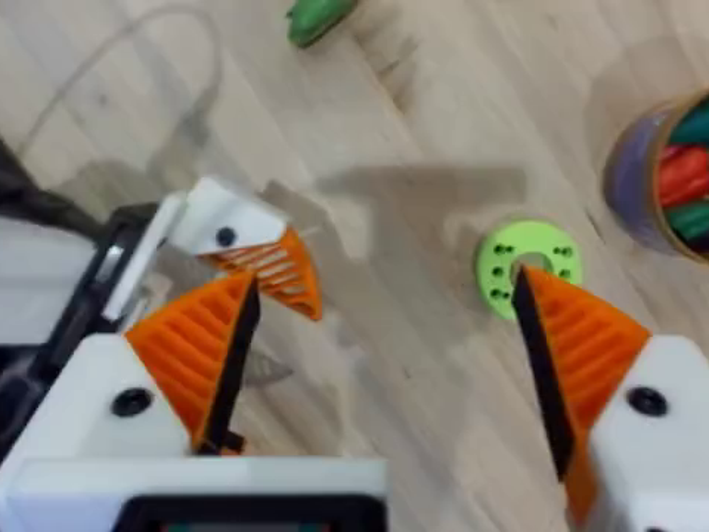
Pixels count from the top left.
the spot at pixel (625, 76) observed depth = 17.6 in
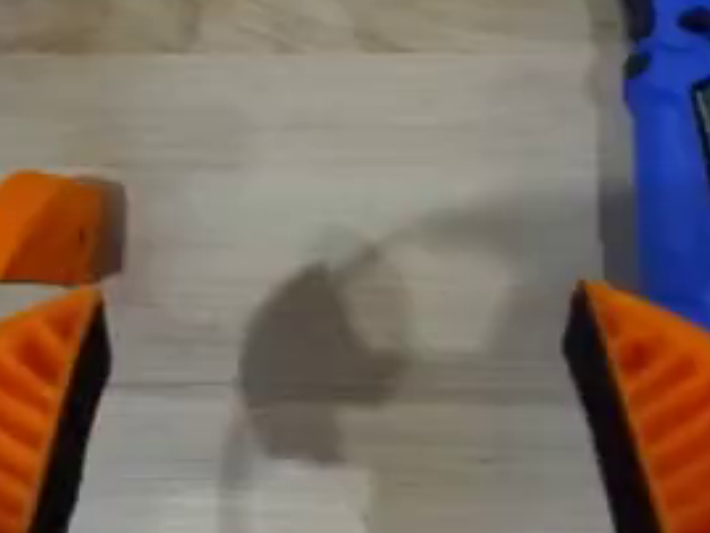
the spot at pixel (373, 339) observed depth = 14.9 in
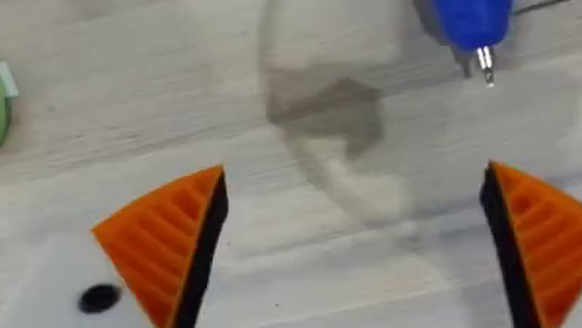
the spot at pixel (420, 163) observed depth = 13.9 in
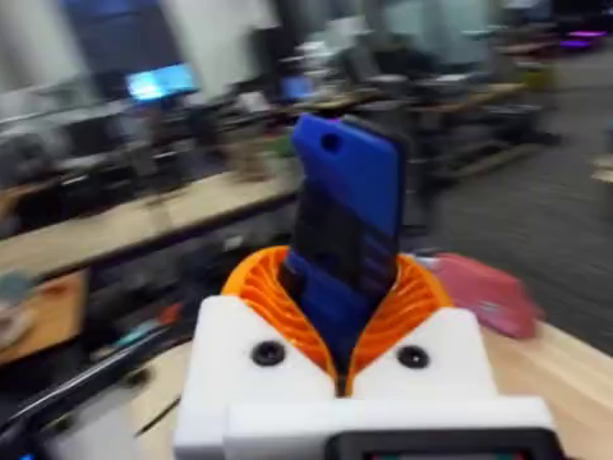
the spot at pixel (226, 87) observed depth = 224.1 in
